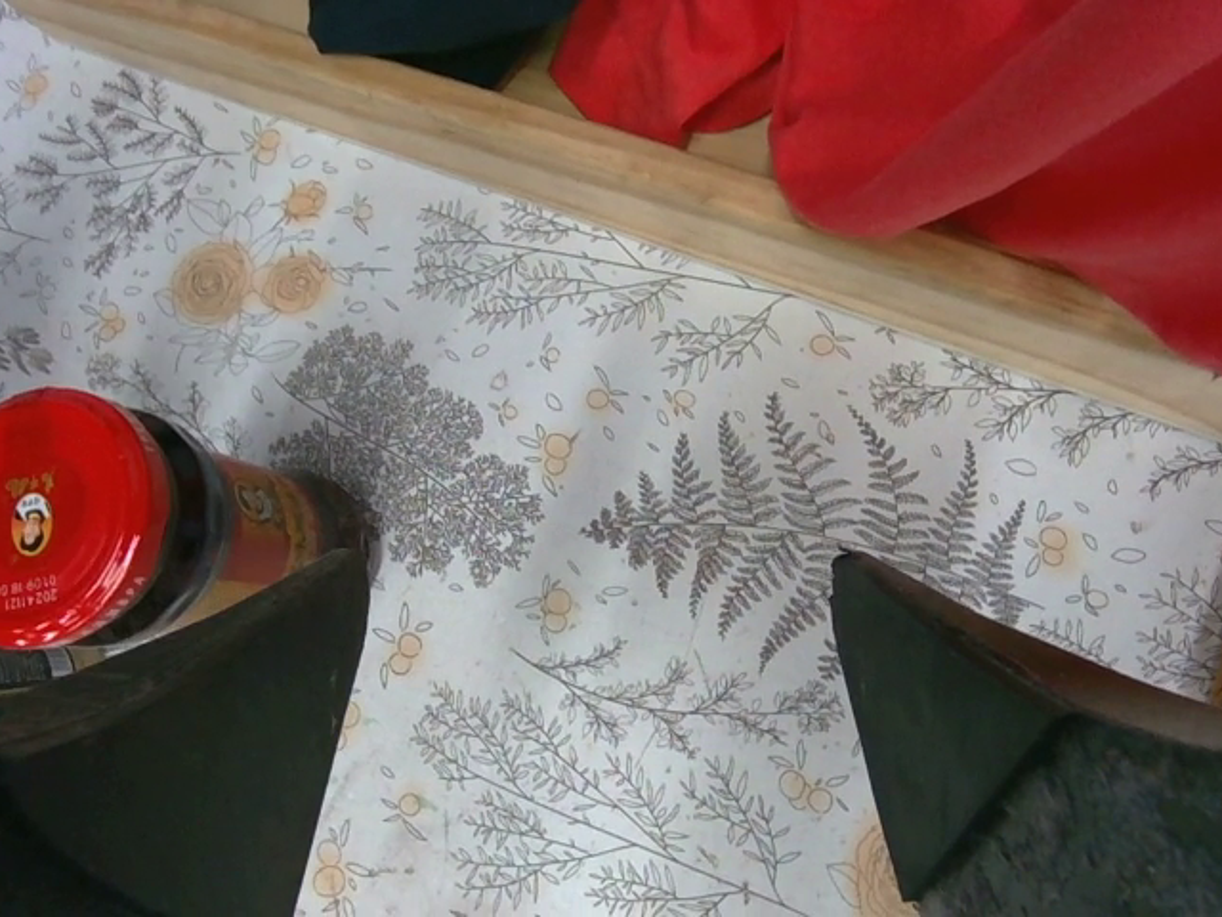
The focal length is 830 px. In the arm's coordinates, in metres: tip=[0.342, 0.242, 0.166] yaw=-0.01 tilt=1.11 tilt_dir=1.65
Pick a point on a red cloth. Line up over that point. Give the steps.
Red cloth: pixel (1152, 138)
Spot straight below the gripper: (678, 608)
Gap right in the image ≈ 0.111 m
Gap up in the image ≈ 0.085 m
Image right, in the arm's axes = (cos(yaw), sin(yaw)) = (cos(-0.01), sin(-0.01)) = (1.000, -0.010)
Image up, in the arm's axes = (-sin(yaw), cos(yaw)) = (0.010, 1.000)
Move = gap right · image right + gap up · image up = 0.111 · (1.000, -0.010) + 0.085 · (0.010, 1.000) = (0.112, 0.084) m
New position = tip + move = (0.342, 0.242) + (0.112, 0.084) = (0.454, 0.326) m
Distance to move = √(0.112² + 0.084²) = 0.140 m
Lined up before the move (within 0.02 m)? 0.140 ≥ 0.02, so no
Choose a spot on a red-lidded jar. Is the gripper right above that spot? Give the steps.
Red-lidded jar: pixel (102, 530)
Spot straight below the gripper: (678, 608)
Gap right in the image ≈ -0.126 m
Gap up in the image ≈ 0.012 m
Image right, in the arm's axes = (cos(yaw), sin(yaw)) = (cos(-0.01), sin(-0.01)) = (1.000, -0.010)
Image up, in the arm's axes = (-sin(yaw), cos(yaw)) = (0.010, 1.000)
Move = gap right · image right + gap up · image up = -0.126 · (1.000, -0.010) + 0.012 · (0.010, 1.000) = (-0.126, 0.013) m
New position = tip + move = (0.342, 0.242) + (-0.126, 0.013) = (0.216, 0.255) m
Distance to move = √((-0.126)² + 0.013²) = 0.127 m
Lined up (within 0.02 m)? 0.127 ≥ 0.02, so no
